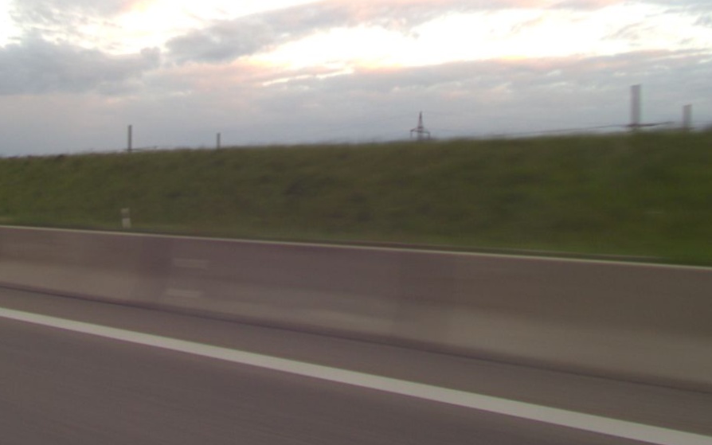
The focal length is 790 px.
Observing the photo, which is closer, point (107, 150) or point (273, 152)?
point (273, 152)

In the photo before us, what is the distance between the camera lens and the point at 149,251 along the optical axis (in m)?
9.08

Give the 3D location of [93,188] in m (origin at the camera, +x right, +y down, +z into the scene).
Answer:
(-15.46, -1.89, 45.15)

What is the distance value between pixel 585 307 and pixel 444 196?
85.9 ft

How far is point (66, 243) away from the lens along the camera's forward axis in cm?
990

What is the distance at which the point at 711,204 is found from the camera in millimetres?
26982

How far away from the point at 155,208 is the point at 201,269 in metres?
32.2

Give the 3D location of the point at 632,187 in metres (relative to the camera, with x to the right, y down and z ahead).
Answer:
(9.37, -1.24, 29.05)

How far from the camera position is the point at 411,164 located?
35242 mm

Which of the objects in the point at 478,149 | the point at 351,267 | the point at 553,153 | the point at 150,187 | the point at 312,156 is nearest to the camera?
the point at 351,267

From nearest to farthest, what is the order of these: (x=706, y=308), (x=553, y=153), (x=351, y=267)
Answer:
(x=706, y=308), (x=351, y=267), (x=553, y=153)

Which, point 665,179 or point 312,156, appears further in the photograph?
point 312,156

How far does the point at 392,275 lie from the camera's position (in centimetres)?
727

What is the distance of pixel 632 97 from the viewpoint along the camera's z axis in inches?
1953

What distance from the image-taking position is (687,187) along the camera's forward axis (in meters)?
28.0

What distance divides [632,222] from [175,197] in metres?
22.4

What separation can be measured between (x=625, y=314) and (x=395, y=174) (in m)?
29.0

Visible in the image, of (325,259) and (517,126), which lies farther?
(517,126)

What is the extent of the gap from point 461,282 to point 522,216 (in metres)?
23.4

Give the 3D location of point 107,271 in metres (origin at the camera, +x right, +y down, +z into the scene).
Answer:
(-3.02, 0.58, 9.38)

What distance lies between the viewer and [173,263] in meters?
8.83

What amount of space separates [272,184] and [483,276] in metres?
31.7

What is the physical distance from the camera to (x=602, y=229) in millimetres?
27864
